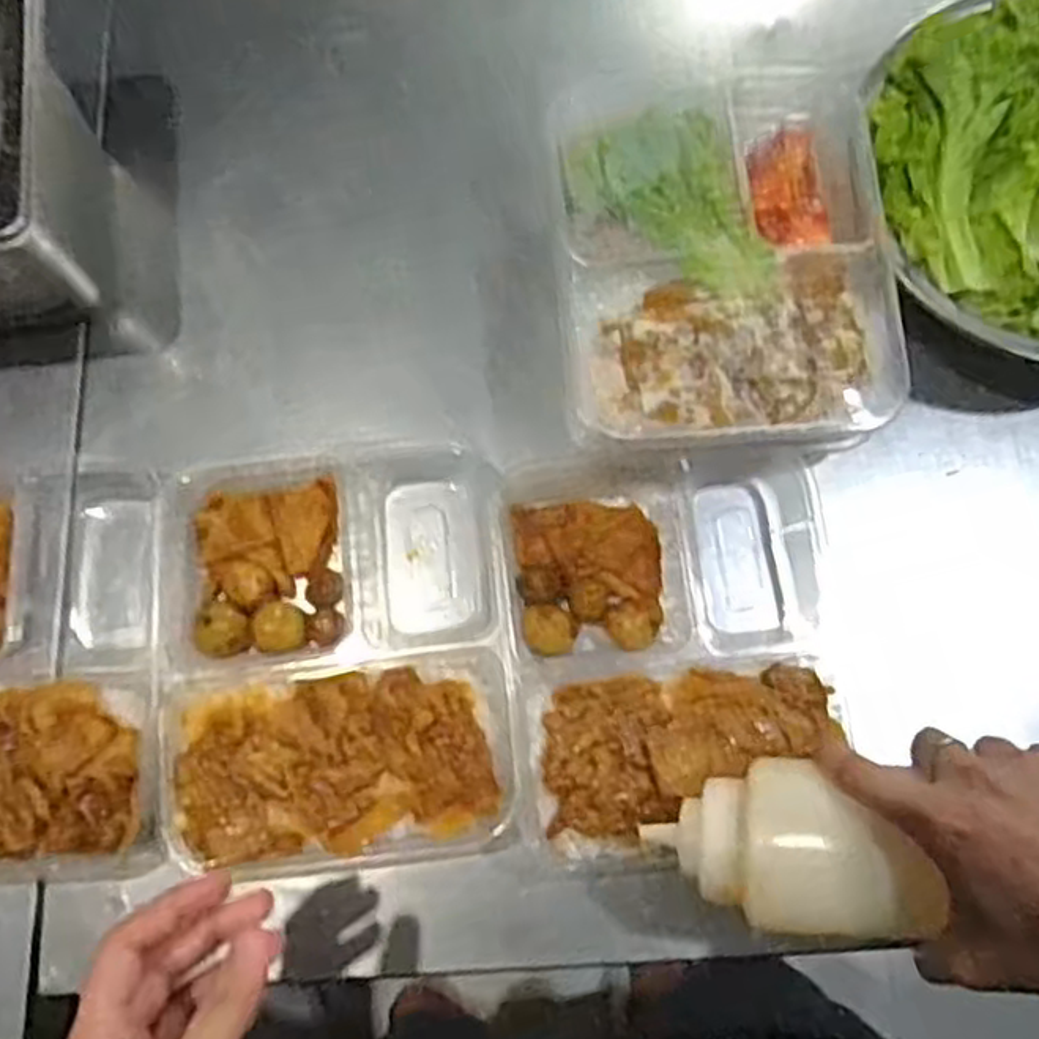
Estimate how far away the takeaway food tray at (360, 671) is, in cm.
54.7
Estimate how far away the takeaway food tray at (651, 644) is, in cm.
56.3
